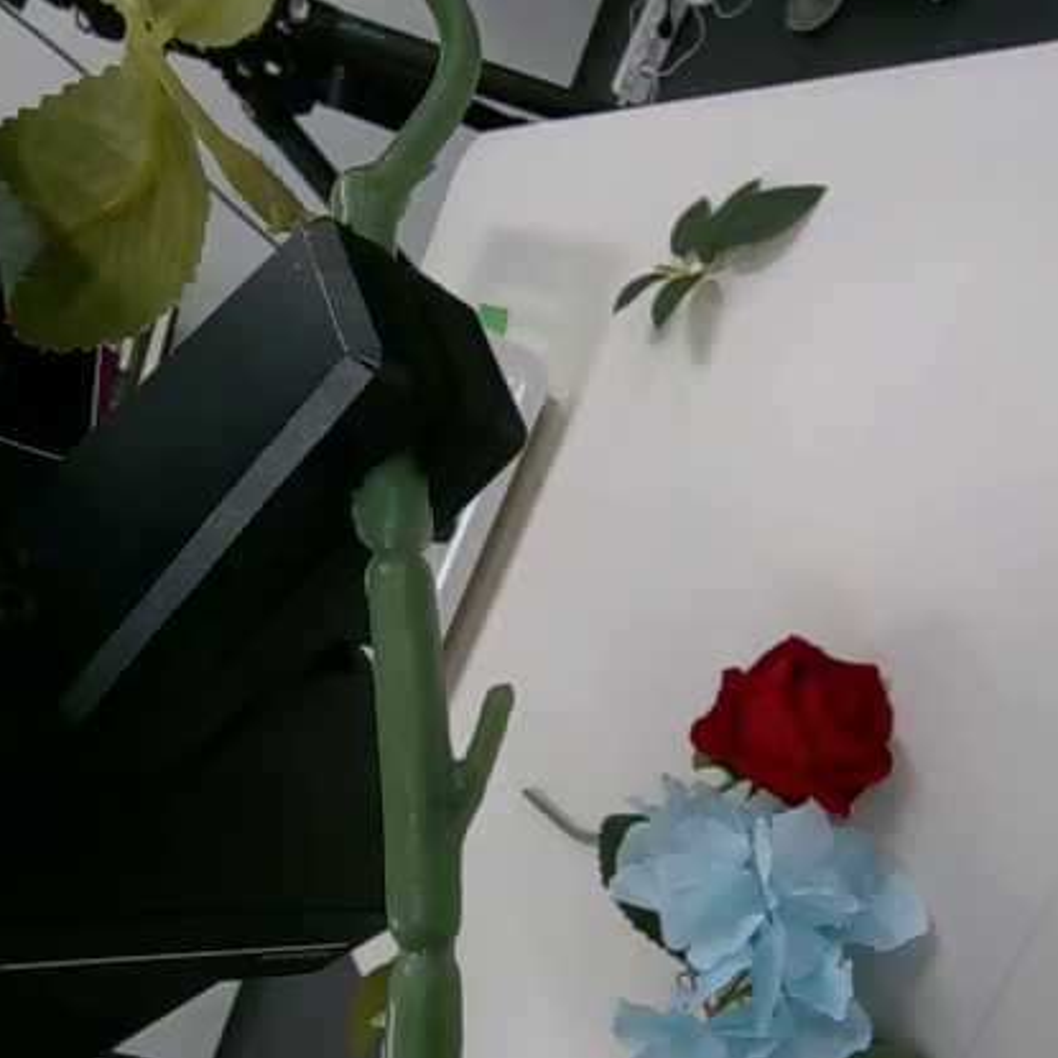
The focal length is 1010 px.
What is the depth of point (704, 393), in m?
0.626
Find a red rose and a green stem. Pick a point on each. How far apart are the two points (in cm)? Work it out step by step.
Red rose: at (801, 720), depth ≈ 43.1 cm
Green stem: at (376, 197), depth ≈ 10.0 cm
Difference across the image ≈ 15.7 cm
Depth difference = 43.1 - 10.0 = 33.1 cm
Total distance = sqrt(difference across the image^2 + depth difference^2) = sqrt(15.7^2 + 33.1^2) = 36.6 cm
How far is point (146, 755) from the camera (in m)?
0.109
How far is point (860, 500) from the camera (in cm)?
50.3
